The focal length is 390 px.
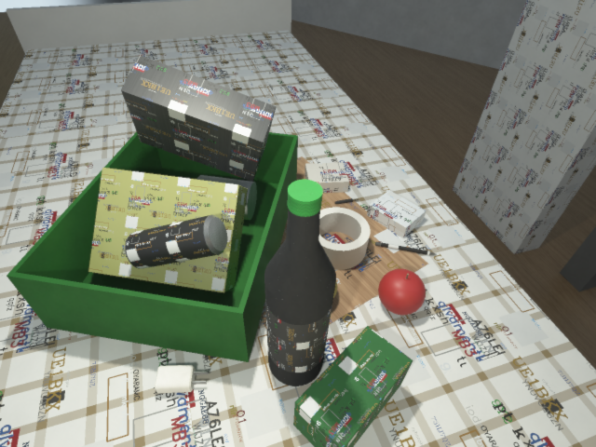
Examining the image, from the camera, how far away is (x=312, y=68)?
4.151 ft

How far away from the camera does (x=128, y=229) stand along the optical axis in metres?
0.576

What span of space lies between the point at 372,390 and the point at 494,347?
0.235 meters

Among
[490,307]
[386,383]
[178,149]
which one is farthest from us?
[178,149]

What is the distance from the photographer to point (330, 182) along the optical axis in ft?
2.571

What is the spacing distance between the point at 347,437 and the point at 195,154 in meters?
0.492

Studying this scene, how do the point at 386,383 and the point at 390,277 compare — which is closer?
the point at 386,383

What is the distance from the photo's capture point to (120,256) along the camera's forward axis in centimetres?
57.6

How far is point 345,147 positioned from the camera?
3.051 feet

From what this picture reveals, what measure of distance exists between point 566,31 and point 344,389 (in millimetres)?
1446

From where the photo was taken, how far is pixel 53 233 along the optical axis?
0.538m

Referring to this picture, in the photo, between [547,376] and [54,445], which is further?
[547,376]

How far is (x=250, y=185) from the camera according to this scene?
2.272ft

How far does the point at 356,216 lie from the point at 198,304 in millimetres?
333

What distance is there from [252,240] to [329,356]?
9.84 inches

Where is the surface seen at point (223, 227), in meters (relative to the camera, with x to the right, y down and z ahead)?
(-0.100, 0.006, 0.521)

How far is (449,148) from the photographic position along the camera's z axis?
2.290m

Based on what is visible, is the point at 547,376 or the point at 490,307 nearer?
the point at 547,376

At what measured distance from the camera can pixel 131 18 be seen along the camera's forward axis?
133.6cm

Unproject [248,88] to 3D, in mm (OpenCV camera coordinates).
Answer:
(-147, -397, 1142)

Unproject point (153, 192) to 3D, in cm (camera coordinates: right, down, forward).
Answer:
(-21.4, -4.6, 57.2)

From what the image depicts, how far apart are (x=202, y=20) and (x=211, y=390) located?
1340mm

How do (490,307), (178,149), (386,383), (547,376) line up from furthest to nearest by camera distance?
1. (178,149)
2. (490,307)
3. (547,376)
4. (386,383)
